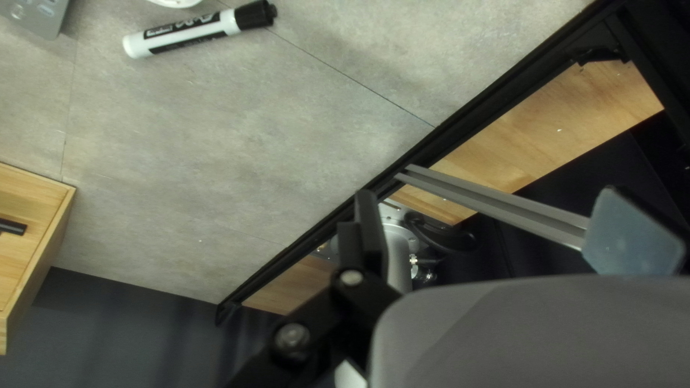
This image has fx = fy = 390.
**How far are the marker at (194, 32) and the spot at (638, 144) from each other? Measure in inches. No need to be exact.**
21 in

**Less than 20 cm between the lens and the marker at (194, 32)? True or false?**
false

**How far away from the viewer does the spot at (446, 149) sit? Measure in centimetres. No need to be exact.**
38 cm

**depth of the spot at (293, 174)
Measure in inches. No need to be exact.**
17 in

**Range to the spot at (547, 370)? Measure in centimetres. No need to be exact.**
6 cm

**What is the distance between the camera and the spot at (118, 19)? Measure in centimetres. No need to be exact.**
29 cm

